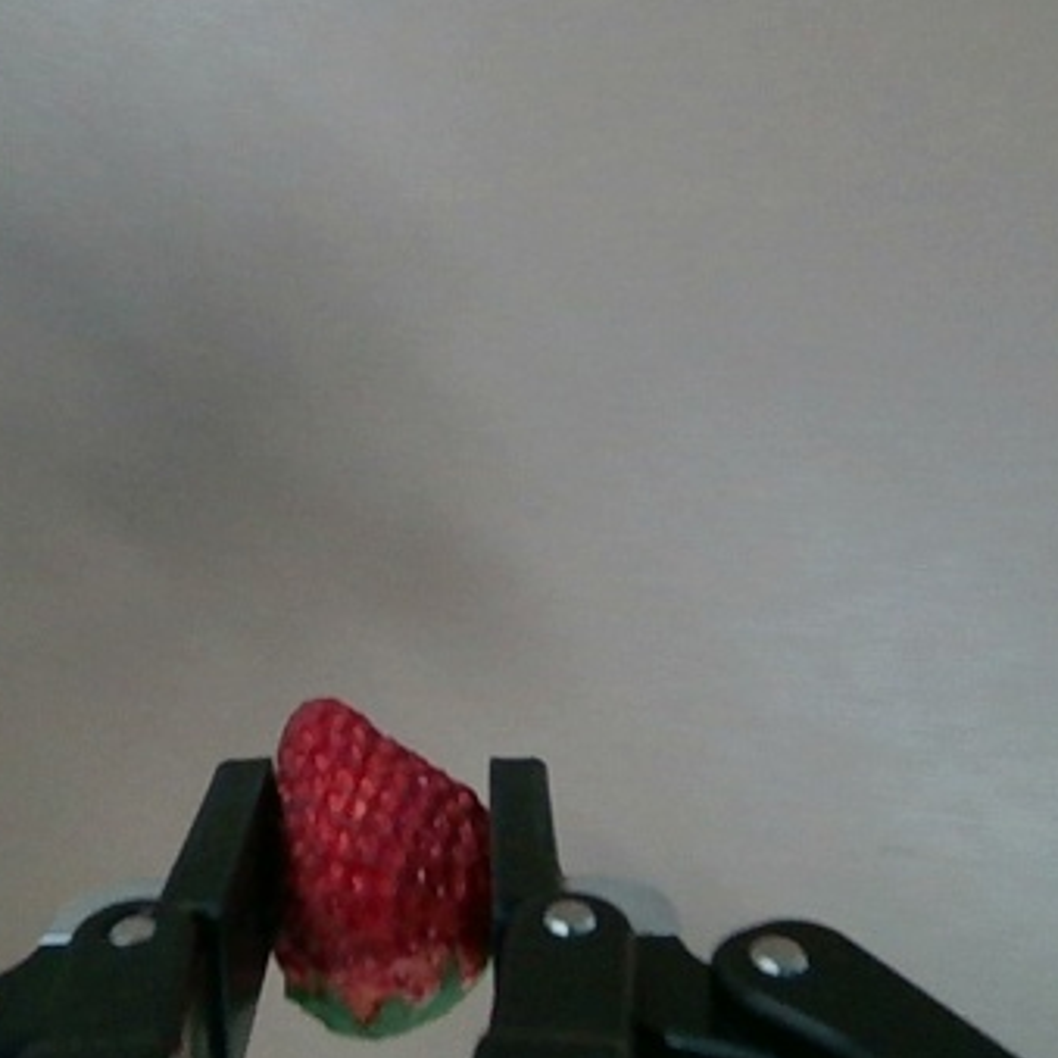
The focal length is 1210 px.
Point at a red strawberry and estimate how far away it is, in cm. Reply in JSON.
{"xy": [385, 837], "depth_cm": 13.8}
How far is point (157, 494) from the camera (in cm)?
27.6
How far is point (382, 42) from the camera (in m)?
0.276
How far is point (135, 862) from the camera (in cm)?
27.4
